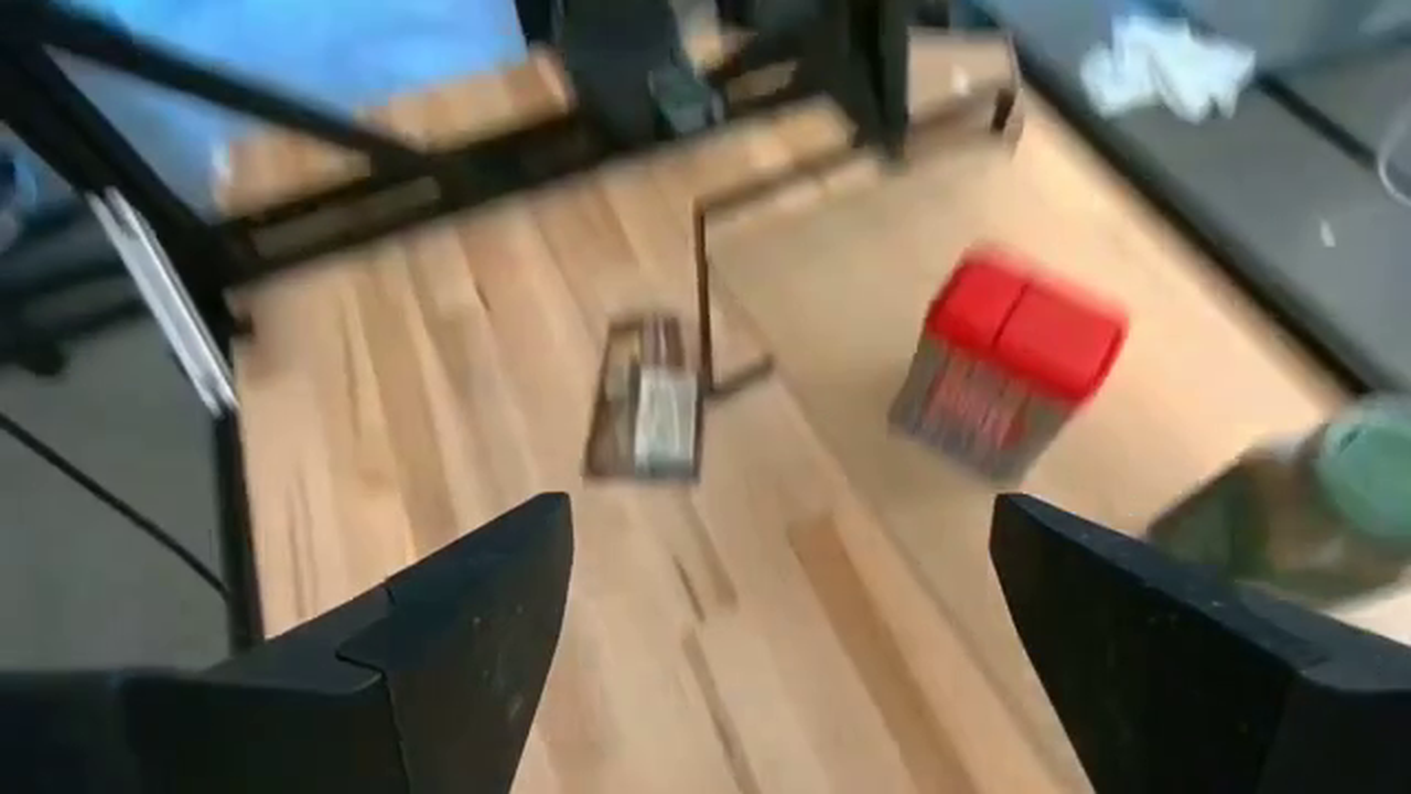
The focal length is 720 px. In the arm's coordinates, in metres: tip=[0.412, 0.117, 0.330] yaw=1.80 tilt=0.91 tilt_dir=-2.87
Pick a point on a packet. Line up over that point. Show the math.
Packet: pixel (647, 395)
Spot straight below the gripper: (767, 752)
Gap right in the picture ≈ -0.079 m
Gap up in the picture ≈ 0.226 m
Picture right, in the arm's axes = (cos(yaw), sin(yaw)) = (cos(1.80), sin(1.80)) = (-0.227, 0.974)
Picture up, in the arm's axes = (-sin(yaw), cos(yaw)) = (-0.974, -0.227)
Move = gap right × picture right + gap up × picture up = -0.079 × (-0.227, 0.974) + 0.226 × (-0.974, -0.227) = (-0.202, -0.128) m
New position = tip + move = (0.412, 0.117) + (-0.202, -0.128) = (0.210, -0.011) m
Distance to move = √((-0.202)² + (-0.128)²) = 0.239 m
Lined up before moving (within 0.02 m)? 0.239 ≥ 0.02, so no
